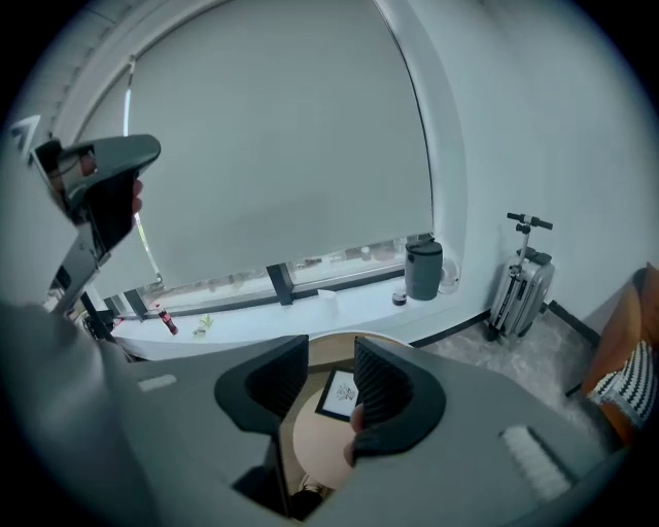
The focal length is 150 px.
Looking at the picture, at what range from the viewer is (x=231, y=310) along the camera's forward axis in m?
0.936

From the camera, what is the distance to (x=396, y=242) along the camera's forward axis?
39.99 inches

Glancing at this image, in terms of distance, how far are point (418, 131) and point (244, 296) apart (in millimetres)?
1391

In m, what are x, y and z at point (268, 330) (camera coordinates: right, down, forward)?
(-0.315, 0.355, 0.719)

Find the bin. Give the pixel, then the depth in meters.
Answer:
(422, 269), 0.637 meters

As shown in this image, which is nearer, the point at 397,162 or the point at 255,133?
the point at 255,133

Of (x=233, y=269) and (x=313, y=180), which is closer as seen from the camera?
(x=313, y=180)

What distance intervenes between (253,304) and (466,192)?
1.285 meters

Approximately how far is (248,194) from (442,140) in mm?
893

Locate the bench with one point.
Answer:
(314, 444)

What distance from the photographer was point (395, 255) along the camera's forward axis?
41.30 inches

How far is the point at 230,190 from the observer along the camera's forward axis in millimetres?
587

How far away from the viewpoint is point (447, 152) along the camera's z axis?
496 mm

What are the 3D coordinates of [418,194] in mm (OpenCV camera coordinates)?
(430, -328, 662)

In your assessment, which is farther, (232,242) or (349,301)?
(349,301)

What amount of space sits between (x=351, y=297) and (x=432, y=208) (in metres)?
0.651

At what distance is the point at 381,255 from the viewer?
1.035 metres

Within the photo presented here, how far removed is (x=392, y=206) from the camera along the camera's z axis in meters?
0.678

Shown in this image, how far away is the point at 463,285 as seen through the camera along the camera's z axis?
64.7 cm
